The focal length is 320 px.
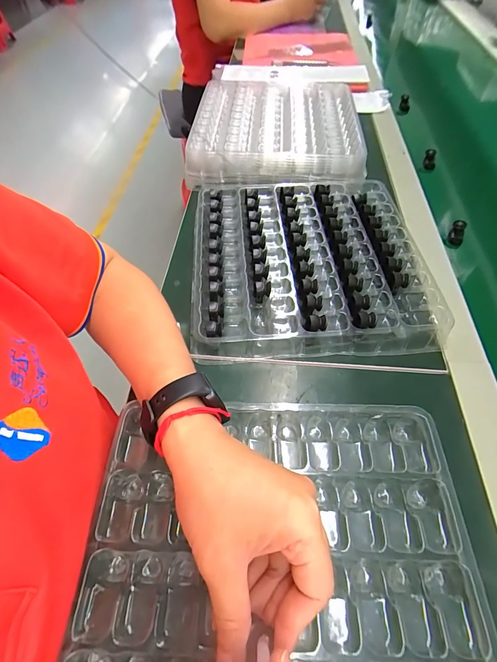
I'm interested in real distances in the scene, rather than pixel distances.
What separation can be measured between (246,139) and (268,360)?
0.367m

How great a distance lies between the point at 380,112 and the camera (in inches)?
24.21

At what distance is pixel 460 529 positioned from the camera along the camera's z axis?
217mm

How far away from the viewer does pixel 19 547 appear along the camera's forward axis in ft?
0.504

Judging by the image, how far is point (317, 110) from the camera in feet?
1.795

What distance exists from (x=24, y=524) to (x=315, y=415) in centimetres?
21.1

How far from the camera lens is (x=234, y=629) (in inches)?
6.48

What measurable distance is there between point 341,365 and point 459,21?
1.452 metres

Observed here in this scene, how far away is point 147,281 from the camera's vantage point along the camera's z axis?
0.300 metres

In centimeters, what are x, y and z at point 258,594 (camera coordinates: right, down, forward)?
(0.6, 15.4, 19.0)

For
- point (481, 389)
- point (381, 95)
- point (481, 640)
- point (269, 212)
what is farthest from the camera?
point (381, 95)

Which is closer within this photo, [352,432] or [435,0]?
[352,432]

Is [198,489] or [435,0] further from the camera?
[435,0]

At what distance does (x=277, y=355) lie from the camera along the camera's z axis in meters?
0.325

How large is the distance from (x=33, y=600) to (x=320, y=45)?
3.648 ft

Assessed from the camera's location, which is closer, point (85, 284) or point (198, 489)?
point (198, 489)

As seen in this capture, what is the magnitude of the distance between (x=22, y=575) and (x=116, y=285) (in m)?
0.203

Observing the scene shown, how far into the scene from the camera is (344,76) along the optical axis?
0.686m

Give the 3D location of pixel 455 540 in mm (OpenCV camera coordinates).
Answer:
(137, 139, 215)

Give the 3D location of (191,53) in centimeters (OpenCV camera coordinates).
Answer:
(-16.7, -80.8, 94.4)

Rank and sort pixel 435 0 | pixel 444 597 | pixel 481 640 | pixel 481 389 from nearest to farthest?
pixel 481 640 < pixel 444 597 < pixel 481 389 < pixel 435 0

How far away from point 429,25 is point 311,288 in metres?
1.473

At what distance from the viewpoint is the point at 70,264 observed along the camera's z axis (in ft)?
0.806
